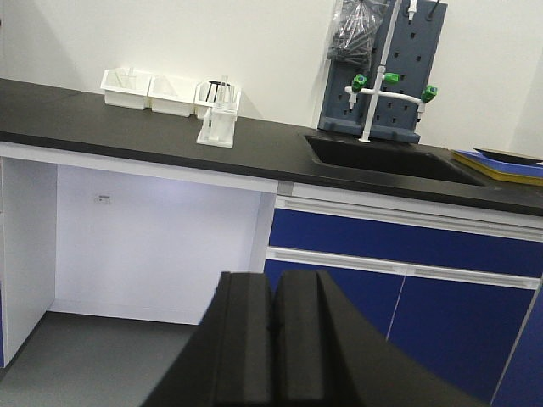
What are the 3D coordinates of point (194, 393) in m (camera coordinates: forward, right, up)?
(0.068, -0.012, -0.033)

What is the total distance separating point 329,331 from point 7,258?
4.005 feet

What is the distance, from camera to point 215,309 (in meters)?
0.092

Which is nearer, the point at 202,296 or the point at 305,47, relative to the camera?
the point at 202,296

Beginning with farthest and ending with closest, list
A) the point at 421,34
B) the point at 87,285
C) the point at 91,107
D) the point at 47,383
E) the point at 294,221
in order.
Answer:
the point at 421,34
the point at 87,285
the point at 91,107
the point at 47,383
the point at 294,221

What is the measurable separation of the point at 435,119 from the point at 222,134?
3.369 ft

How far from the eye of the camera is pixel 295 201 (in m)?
1.048

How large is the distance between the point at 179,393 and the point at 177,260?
142.7cm

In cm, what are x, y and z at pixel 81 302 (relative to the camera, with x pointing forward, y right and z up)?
(147.4, -66.3, -38.6)

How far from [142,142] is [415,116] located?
3.731 ft

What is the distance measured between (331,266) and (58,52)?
127.6cm

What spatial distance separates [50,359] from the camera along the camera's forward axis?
4.215ft

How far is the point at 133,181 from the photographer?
53.33 inches

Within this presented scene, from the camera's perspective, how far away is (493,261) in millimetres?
1144

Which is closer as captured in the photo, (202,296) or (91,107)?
(91,107)

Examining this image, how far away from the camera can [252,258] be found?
54.37 inches

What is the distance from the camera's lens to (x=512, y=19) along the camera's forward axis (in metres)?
1.650

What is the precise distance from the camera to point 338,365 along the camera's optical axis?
0.254 ft

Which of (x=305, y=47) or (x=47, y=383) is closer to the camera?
(x=47, y=383)

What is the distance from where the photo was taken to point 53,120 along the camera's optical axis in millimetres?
1100

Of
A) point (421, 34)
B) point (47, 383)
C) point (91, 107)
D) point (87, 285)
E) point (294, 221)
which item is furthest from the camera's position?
point (421, 34)

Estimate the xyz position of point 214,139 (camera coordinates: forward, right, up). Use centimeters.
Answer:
(113.8, -15.6, 14.1)

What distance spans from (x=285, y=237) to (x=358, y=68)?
86.6cm
